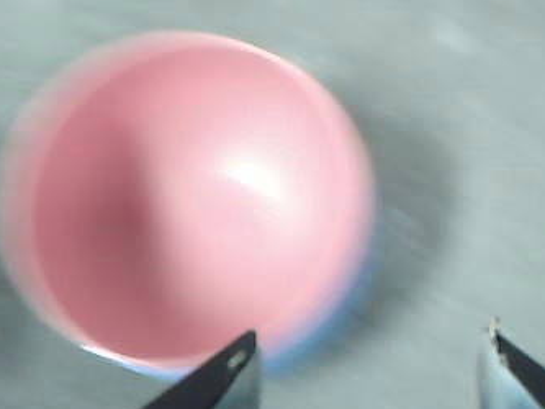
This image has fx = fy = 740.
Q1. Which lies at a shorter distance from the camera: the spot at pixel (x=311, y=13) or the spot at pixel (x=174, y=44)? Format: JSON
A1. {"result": "spot at pixel (x=174, y=44)"}

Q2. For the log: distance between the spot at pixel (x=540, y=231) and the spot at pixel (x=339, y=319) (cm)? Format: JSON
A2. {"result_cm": 11.2}

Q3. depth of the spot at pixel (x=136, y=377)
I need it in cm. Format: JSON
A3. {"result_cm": 39.7}

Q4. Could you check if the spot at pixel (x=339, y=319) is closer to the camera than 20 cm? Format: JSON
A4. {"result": false}

